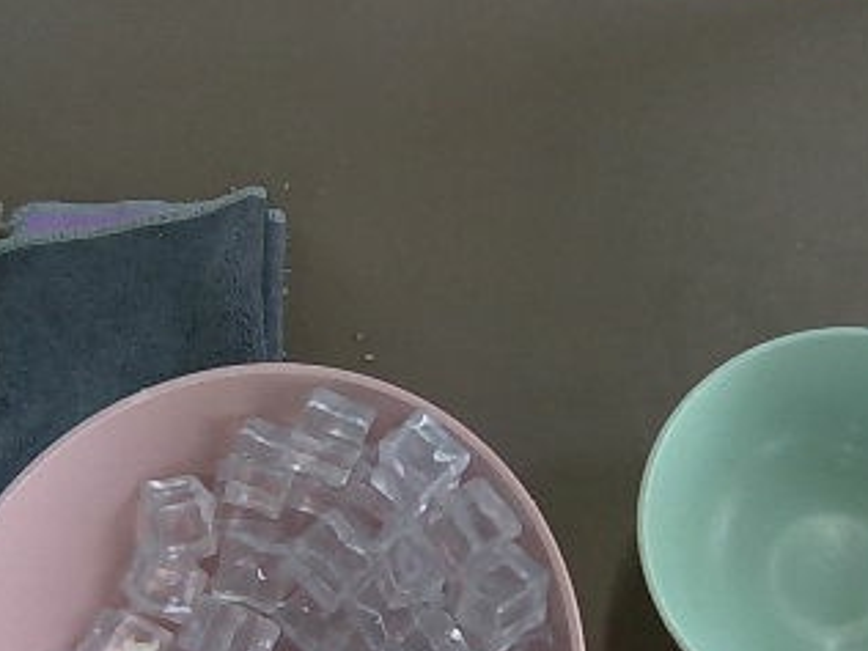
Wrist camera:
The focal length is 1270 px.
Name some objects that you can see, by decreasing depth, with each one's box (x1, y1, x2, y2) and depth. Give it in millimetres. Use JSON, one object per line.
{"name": "clear ice cube", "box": [121, 549, 209, 624], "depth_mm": 429}
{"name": "clear ice cube", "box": [135, 475, 217, 563], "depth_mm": 426}
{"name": "clear ice cube", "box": [371, 409, 470, 511], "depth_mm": 384}

